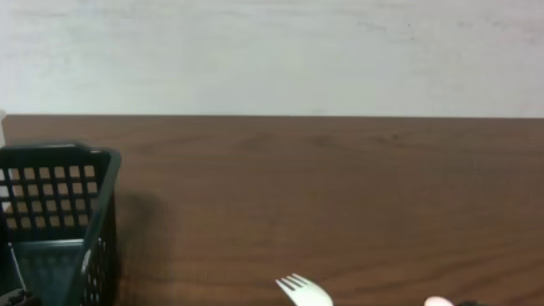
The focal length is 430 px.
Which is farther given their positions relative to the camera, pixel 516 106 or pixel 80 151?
pixel 516 106

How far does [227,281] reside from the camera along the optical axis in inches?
13.23

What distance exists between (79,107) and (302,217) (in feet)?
1.234

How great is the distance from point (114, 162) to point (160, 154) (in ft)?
0.623

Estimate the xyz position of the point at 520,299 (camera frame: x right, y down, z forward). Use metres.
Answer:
(0.188, 0.111, 0.334)

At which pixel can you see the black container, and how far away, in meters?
(22,254), 0.349 meters

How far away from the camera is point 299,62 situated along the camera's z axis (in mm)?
584

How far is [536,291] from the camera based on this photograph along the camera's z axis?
0.342 metres

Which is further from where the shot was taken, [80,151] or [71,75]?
[71,75]

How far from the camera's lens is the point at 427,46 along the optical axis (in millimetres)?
583

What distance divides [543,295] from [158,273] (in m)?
0.300

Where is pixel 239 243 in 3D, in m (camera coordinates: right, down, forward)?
(-0.029, 0.080, 0.376)

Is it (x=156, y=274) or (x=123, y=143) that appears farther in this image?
(x=123, y=143)

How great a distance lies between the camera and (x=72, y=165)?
0.344 meters

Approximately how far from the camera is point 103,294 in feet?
0.909

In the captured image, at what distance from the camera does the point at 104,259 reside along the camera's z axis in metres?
0.283

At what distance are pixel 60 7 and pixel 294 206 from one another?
15.03 inches

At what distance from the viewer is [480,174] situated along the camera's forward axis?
501 mm
